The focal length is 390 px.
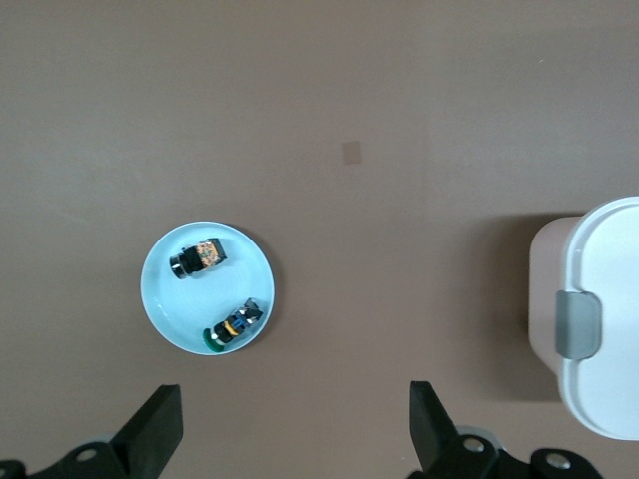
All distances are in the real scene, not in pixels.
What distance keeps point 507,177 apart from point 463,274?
0.140 meters

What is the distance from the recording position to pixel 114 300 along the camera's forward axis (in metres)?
0.553

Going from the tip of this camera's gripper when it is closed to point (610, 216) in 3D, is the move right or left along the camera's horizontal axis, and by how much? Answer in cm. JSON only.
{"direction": "right", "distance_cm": 27.6}

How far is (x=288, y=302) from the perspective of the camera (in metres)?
0.537

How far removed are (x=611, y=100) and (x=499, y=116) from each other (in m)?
0.139

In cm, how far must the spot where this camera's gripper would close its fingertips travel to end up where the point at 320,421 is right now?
43.0

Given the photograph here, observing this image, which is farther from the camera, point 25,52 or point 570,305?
point 25,52

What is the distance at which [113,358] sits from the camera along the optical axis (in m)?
0.561

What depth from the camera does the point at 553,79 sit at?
19.26 inches

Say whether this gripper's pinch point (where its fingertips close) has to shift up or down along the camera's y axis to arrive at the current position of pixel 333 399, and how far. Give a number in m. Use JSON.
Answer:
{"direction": "down", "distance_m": 0.158}

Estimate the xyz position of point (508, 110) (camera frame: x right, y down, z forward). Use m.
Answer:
(0.240, -0.172, 0.496)

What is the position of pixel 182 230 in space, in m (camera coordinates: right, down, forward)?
(-0.192, -0.019, 0.527)

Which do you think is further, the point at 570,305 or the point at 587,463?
the point at 570,305

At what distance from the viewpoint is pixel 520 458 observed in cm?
53.5

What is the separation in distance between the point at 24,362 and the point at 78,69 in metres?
0.433

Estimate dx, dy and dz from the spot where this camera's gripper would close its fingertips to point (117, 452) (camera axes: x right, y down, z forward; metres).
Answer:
(-0.049, -0.002, -0.054)

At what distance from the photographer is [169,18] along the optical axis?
0.513 metres

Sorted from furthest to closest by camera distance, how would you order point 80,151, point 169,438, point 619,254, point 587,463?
point 80,151
point 619,254
point 169,438
point 587,463

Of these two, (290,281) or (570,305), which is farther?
(290,281)

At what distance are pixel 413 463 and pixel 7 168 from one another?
71.4 cm

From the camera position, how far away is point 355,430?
547 millimetres

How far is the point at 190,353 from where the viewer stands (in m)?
0.553

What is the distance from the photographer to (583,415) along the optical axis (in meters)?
0.376

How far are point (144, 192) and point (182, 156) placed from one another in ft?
0.244

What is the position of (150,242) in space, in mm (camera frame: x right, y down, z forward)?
(-243, -1, 543)

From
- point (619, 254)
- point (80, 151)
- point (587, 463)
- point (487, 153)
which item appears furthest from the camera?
point (80, 151)

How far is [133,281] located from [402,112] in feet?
1.444
